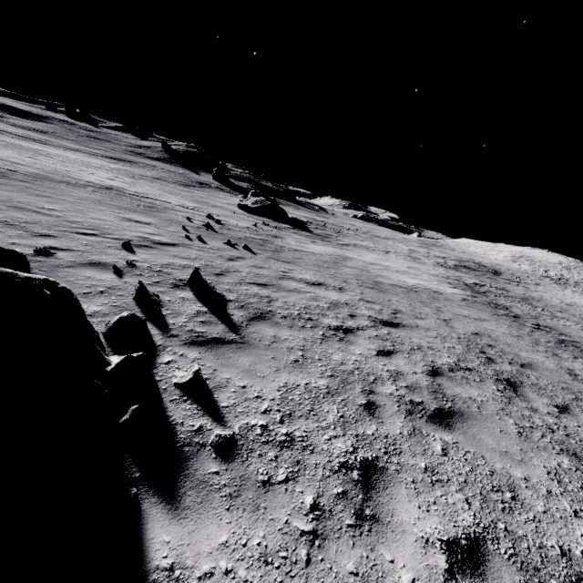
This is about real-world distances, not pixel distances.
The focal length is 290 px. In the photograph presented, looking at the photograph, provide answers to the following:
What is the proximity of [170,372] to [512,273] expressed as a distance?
174 feet

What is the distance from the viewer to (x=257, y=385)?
4.33m

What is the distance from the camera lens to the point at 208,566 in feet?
7.03

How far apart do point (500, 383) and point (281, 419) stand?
6.00 metres

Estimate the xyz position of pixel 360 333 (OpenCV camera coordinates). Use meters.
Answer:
(1.75, 1.08, 7.43)

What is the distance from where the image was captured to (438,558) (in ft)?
8.75

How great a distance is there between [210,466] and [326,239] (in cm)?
2710

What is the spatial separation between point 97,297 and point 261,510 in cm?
477

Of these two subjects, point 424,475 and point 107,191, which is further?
point 107,191

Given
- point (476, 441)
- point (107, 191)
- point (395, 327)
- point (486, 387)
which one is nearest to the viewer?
point (476, 441)

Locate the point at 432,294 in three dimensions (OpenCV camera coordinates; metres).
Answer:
(7.33, 0.17, 15.19)

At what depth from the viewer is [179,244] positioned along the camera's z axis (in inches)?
421

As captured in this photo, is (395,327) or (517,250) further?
(517,250)

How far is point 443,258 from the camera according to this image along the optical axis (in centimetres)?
4112

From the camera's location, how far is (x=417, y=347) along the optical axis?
765 centimetres

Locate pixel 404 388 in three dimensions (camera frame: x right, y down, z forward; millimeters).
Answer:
(2108, 1817, 5461)

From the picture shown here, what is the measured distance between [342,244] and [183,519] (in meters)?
26.8

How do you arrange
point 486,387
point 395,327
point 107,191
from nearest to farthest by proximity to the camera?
point 486,387 < point 395,327 < point 107,191

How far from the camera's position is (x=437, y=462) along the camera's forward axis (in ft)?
12.7

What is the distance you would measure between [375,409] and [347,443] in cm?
107

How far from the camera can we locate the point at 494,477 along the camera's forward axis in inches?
153

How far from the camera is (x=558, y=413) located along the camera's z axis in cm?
630

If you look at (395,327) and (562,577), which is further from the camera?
(395,327)
